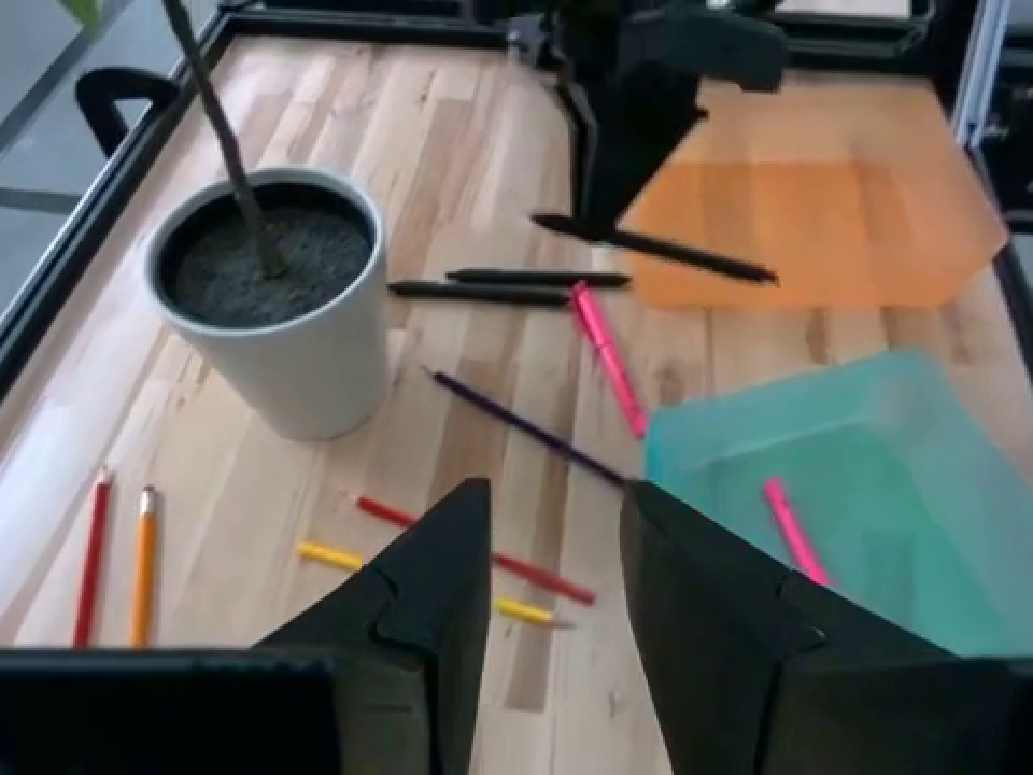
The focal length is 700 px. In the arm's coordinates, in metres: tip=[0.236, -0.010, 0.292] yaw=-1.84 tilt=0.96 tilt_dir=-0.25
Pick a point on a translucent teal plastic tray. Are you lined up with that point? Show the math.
Translucent teal plastic tray: at (945, 550)
Going straight down, the gripper lands at: (539, 772)
Offset right in the image: about 0.251 m
Offset up in the image: about 0.119 m
Image right, in the arm's axes = (cos(yaw), sin(yaw)) = (cos(-1.84), sin(-1.84)) = (-0.266, -0.964)
Image up, in the arm's axes = (-sin(yaw), cos(yaw)) = (0.964, -0.266)
Move = offset right * image right + offset up * image up = 0.251 * (-0.266, -0.964) + 0.119 * (0.964, -0.266) = (0.048, -0.274) m
Target = tip + move = (0.236, -0.010) + (0.048, -0.274) = (0.284, -0.284) m
Length of the move = sqrt(0.048^2 + (-0.274)^2) = 0.278 m
Lined up (within 0.02 m)? 0.278 >= 0.02, so no
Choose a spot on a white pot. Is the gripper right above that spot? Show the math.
White pot: at (306, 367)
Going straight down, the gripper lands at: (539, 772)
Offset right in the image: about -0.127 m
Offset up in the image: about 0.191 m
Image right, in the arm's axes = (cos(yaw), sin(yaw)) = (cos(-1.84), sin(-1.84)) = (-0.266, -0.964)
Image up, in the arm's axes = (-sin(yaw), cos(yaw)) = (0.964, -0.266)
Move = offset right * image right + offset up * image up = -0.127 * (-0.266, -0.964) + 0.191 * (0.964, -0.266) = (0.218, 0.072) m
Target = tip + move = (0.236, -0.010) + (0.218, 0.072) = (0.454, 0.062) m
Length of the move = sqrt(0.218^2 + 0.072^2) = 0.230 m
Lined up (within 0.02 m)? 0.230 >= 0.02, so no
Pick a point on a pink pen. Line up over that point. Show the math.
Pink pen: at (588, 313)
Going straight down, the gripper lands at: (539, 772)
Offset right in the image: about 0.044 m
Offset up in the image: about 0.303 m
Image right, in the arm's axes = (cos(yaw), sin(yaw)) = (cos(-1.84), sin(-1.84)) = (-0.266, -0.964)
Image up, in the arm's axes = (-sin(yaw), cos(yaw)) = (0.964, -0.266)
Move = offset right * image right + offset up * image up = 0.044 * (-0.266, -0.964) + 0.303 * (0.964, -0.266) = (0.280, -0.123) m
Target = tip + move = (0.236, -0.010) + (0.280, -0.123) = (0.516, -0.133) m
Length of the move = sqrt(0.280^2 + (-0.123)^2) = 0.306 m
Lined up before the move (within 0.02 m)? 0.306 >= 0.02, so no
